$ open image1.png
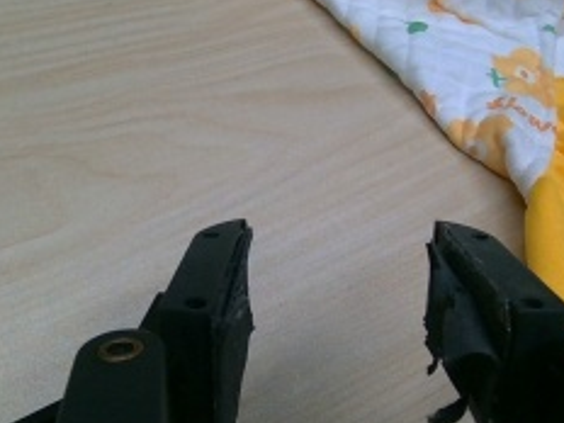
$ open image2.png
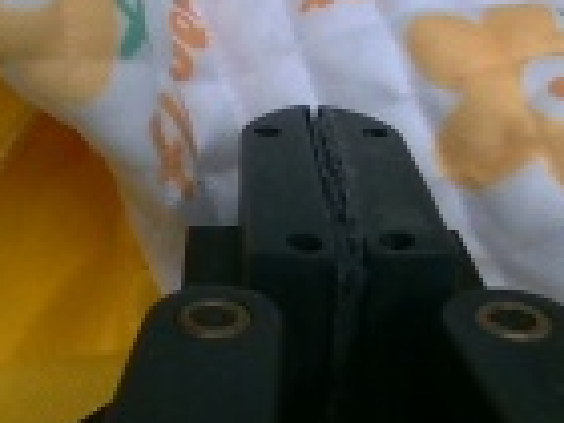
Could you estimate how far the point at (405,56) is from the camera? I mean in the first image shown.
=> 190 millimeters.
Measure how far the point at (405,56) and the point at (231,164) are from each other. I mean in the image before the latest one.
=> roughly 78 millimeters
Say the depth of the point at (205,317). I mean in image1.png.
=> The point at (205,317) sits about 70 millimeters away.
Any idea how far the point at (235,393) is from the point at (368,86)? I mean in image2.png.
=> Straight line: 54 millimeters.
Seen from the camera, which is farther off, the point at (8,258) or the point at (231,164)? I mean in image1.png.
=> Farther: the point at (231,164)
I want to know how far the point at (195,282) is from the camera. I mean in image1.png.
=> 78 millimeters from the camera.
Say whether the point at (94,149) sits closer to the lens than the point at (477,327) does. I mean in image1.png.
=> No
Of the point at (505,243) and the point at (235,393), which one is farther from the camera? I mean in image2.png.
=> The point at (505,243) is deeper.
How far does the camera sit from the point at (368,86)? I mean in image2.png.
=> I'd estimate 108 millimeters.
